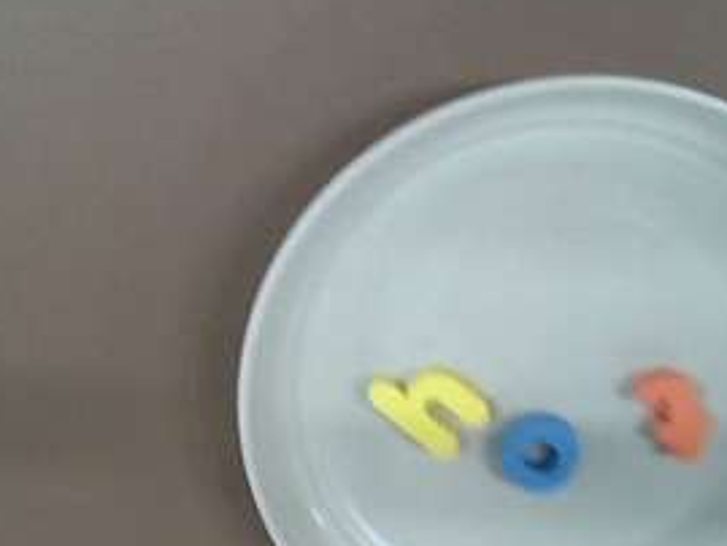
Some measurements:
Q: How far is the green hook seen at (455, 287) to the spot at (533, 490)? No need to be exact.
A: Not in view
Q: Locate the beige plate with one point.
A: (579, 152)
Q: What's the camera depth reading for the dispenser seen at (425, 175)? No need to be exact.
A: Not found
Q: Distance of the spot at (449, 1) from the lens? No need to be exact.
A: ~31 centimeters
